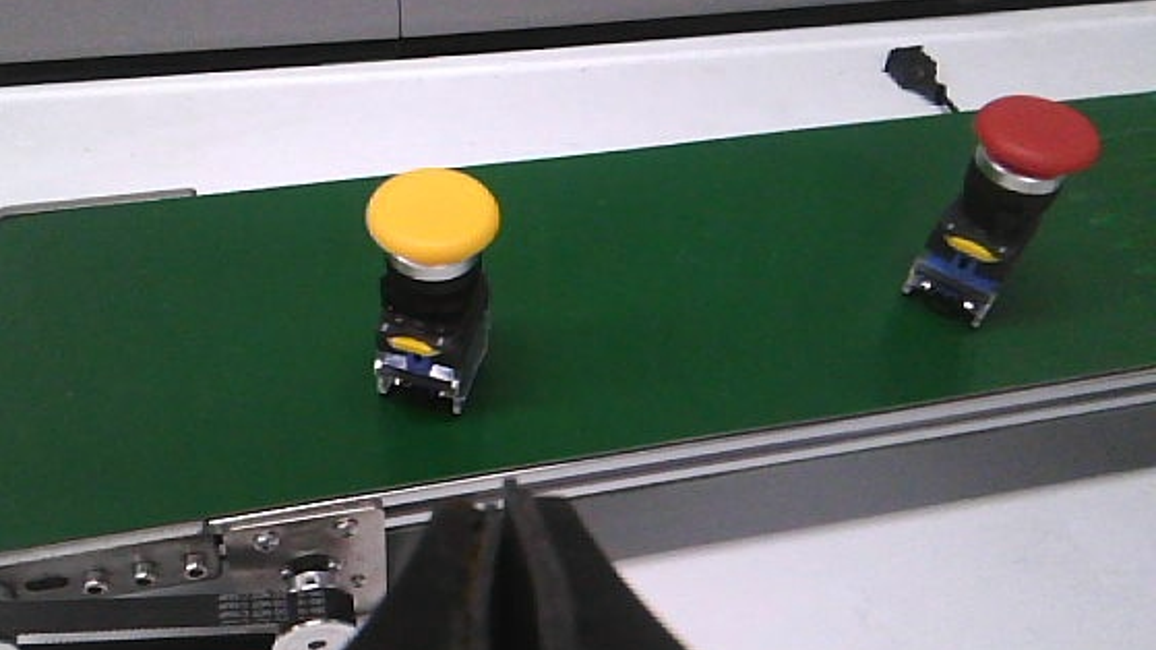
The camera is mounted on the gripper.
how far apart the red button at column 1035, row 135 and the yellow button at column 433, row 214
about 19.3 cm
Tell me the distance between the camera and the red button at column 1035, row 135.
about 32.2 cm
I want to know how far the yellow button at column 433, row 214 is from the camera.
about 28.7 cm
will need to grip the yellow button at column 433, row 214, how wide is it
about 3.8 cm
